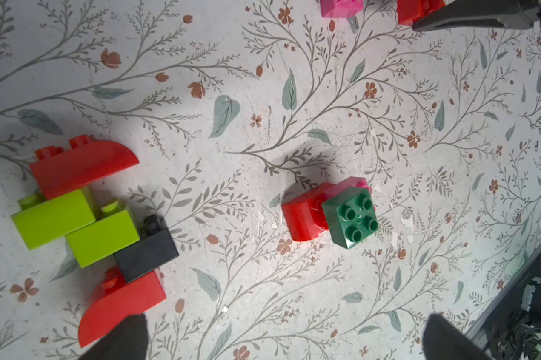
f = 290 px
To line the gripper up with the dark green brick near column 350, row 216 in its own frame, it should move 0.049 meters right and 0.033 meters down.
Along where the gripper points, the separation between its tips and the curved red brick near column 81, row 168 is 0.075 meters.
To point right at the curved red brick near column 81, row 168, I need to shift 0.108 meters left and 0.017 meters up.
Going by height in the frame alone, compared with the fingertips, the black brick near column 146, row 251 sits higher.
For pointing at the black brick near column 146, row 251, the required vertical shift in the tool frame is down.
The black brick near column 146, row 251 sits 0.108 meters from the gripper's fingertips.
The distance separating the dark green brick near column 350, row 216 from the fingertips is 0.118 meters.
